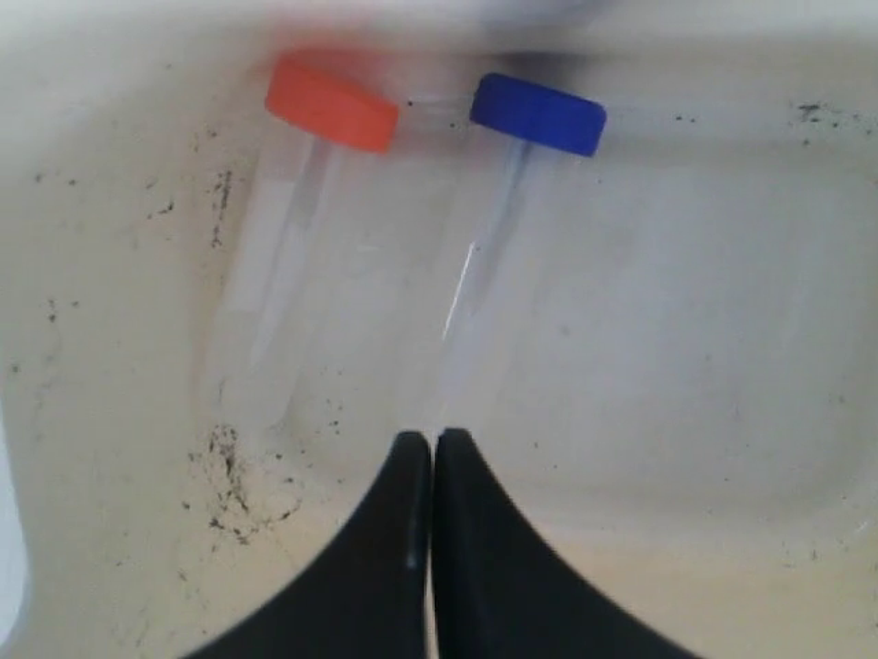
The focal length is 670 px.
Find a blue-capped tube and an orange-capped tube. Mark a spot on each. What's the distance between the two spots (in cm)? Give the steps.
Blue-capped tube: pixel (538, 113), depth ≈ 16.4 cm
Orange-capped tube: pixel (332, 103), depth ≈ 16.8 cm
Difference in the image plane ≈ 5.1 cm
Depth difference = 16.8 - 16.4 = 0.4 cm
Distance = √(difference in the image plane² + depth difference²) = √(5.1² + 0.4²) = 5.1 cm
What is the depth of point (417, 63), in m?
0.18
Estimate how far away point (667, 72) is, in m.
0.18
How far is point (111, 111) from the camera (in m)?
0.14
